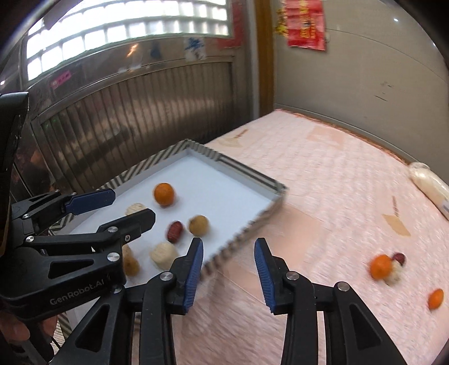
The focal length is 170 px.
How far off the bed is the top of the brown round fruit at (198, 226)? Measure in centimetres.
2.7
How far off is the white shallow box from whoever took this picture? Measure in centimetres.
24.9
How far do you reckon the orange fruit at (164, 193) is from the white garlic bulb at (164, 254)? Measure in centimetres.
9.2
